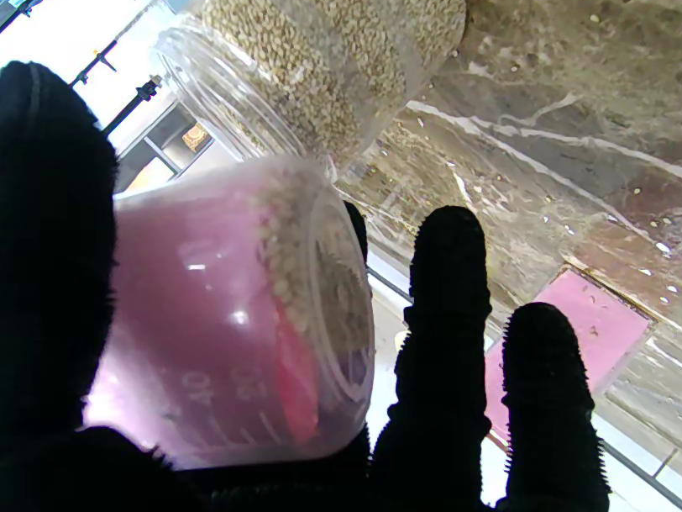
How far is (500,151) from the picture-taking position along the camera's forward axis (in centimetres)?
23.5

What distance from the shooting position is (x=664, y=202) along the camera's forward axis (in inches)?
7.29

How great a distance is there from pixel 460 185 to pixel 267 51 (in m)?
0.185

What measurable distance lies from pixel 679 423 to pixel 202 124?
1.278 ft

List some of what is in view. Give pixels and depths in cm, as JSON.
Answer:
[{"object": "jar", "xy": [316, 44], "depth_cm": 14.0}, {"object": "cup", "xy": [241, 314], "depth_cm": 8.4}]

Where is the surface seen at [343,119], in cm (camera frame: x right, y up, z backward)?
(0.0, 4.4, -15.3)

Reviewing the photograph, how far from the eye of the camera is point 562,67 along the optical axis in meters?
0.167

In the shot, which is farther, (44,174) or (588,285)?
(588,285)

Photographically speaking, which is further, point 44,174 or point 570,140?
point 570,140

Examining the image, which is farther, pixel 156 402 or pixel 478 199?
pixel 478 199

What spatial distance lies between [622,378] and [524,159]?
228 mm

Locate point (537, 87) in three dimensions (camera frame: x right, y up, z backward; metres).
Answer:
(0.073, 0.063, -0.183)

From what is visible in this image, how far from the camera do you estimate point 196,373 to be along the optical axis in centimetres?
8.8

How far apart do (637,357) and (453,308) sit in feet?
0.814

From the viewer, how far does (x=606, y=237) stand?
0.231 m

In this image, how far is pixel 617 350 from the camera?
0.263 metres

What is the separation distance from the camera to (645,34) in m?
0.138

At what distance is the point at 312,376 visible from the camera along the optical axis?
0.291 ft
